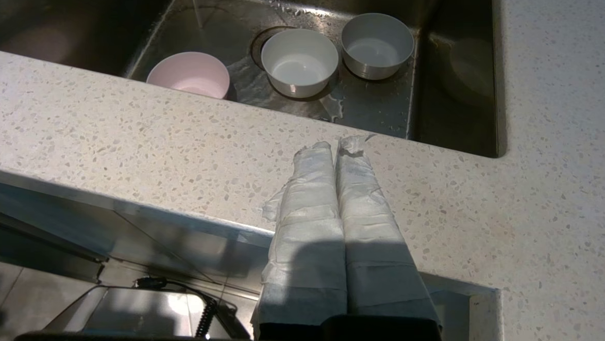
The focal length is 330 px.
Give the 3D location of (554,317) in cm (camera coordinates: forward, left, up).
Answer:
(20.1, -15.2, -8.9)

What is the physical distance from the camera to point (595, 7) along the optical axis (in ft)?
1.11

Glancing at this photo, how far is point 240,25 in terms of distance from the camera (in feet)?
2.00

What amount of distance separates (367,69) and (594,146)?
33.5cm

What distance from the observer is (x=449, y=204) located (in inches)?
9.05

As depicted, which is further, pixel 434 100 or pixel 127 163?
pixel 434 100

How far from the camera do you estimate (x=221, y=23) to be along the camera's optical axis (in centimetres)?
61.1

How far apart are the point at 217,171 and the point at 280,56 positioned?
389mm

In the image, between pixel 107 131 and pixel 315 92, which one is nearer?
pixel 107 131

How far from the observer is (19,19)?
37.3cm

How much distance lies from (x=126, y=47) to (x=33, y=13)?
15.6cm

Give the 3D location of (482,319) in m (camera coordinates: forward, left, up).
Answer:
(0.211, -0.115, -0.095)

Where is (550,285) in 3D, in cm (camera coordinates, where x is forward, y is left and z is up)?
(21.2, -15.8, -7.4)

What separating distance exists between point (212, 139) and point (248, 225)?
71mm

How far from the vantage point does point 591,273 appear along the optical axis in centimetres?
21.7

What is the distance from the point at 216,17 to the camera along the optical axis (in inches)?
24.30

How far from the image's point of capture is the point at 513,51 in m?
0.31

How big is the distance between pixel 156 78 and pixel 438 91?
0.41m

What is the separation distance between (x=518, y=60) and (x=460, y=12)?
0.18 metres

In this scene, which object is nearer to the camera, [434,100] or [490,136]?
[490,136]

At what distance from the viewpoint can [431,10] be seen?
572 mm
